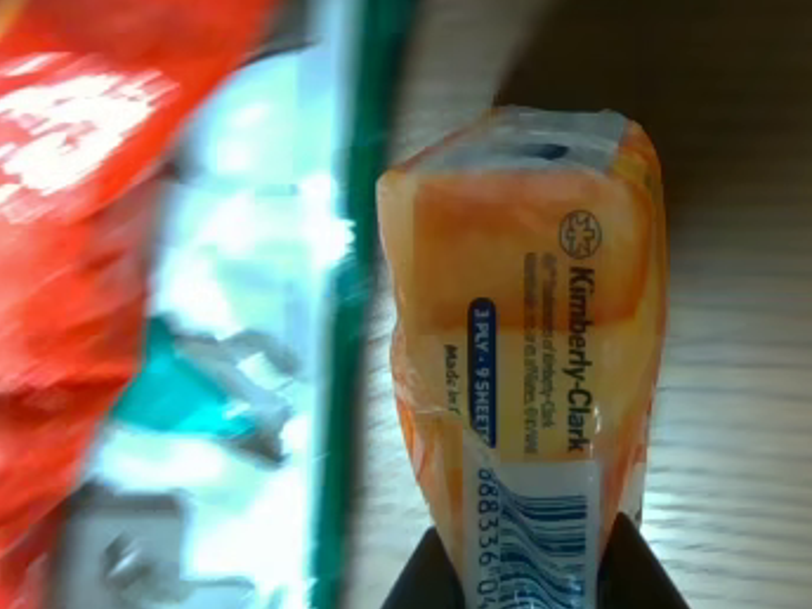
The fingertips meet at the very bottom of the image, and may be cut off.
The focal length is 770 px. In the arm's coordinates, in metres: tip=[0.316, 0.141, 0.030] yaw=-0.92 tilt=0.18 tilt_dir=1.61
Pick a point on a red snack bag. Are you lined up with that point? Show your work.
Red snack bag: at (24, 15)
Where the gripper would land: (510, 584)
Error right in the image ~ -0.047 m
Error up in the image ~ 0.066 m
Image right, in the arm's axes = (cos(yaw), sin(yaw)) = (cos(-0.92), sin(-0.92)) = (0.606, -0.796)
Image up, in the arm's axes = (-sin(yaw), cos(yaw)) = (0.796, 0.606)
Move = error right * image right + error up * image up = -0.047 * (0.606, -0.796) + 0.066 * (0.796, 0.606) = (0.024, 0.077) m
New position = tip + move = (0.316, 0.141) + (0.024, 0.077) = (0.340, 0.218) m
Length of the move = sqrt(0.024**2 + 0.077**2) = 0.081 m
Lined up (within 0.02 m)? 0.081 >= 0.02, so no
